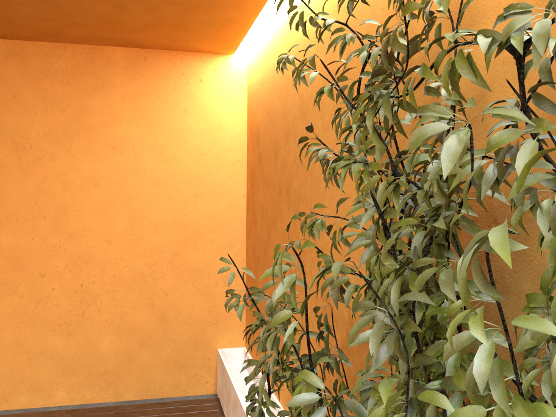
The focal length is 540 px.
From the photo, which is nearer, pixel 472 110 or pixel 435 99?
pixel 472 110

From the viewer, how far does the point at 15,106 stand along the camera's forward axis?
435 centimetres

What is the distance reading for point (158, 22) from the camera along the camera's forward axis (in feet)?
12.6

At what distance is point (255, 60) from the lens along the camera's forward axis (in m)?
4.41

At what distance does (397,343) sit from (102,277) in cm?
393

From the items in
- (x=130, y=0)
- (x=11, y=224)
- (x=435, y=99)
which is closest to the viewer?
(x=435, y=99)

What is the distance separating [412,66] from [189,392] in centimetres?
383

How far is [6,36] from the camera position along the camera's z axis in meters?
4.24

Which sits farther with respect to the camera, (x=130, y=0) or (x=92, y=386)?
(x=92, y=386)

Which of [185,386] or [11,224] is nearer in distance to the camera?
[11,224]

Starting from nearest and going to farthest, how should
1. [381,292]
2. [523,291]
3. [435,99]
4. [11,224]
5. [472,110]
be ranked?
[381,292], [523,291], [472,110], [435,99], [11,224]

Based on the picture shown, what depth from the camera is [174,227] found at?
184 inches

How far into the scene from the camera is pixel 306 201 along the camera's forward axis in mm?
2981

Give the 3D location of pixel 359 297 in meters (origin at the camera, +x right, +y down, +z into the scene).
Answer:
(0.21, 0.23, 1.41)

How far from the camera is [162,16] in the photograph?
3705 mm

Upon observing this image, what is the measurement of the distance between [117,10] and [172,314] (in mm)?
2505

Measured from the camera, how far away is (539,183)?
1212 mm

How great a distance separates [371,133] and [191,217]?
364cm

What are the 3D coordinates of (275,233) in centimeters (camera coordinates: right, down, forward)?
(-1, 17, 371)

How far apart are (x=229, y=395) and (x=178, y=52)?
285 cm

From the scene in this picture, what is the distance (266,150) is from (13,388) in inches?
112

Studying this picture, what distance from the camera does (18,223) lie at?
4385 millimetres

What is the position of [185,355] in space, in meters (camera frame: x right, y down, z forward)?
(-0.81, 1.28, 4.74)
